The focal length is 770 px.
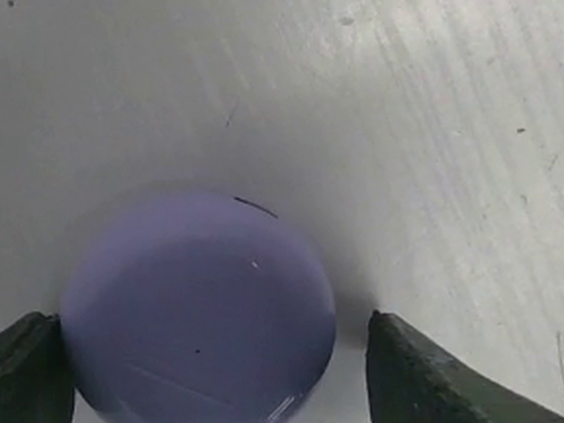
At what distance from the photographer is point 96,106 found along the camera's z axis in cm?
13.6

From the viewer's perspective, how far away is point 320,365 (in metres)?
0.138

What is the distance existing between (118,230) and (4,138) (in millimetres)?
27

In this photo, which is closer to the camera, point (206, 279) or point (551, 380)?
point (206, 279)

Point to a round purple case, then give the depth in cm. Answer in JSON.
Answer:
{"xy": [200, 318], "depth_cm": 12.9}

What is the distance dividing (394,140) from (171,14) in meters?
0.046

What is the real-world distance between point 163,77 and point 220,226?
2.9 centimetres

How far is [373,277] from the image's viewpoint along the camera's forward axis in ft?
0.490

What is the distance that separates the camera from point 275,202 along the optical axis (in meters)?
0.144

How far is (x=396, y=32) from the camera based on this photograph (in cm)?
13.7

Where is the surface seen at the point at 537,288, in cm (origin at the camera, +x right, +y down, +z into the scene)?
(4.9, 1.5, 15.3)

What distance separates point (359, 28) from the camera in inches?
5.36

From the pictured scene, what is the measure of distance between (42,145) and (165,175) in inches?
0.91

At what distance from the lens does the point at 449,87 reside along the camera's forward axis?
140mm

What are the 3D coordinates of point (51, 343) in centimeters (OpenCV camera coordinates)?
(-4.0, 2.3, 13.1)

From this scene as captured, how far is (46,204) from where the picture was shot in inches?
5.52
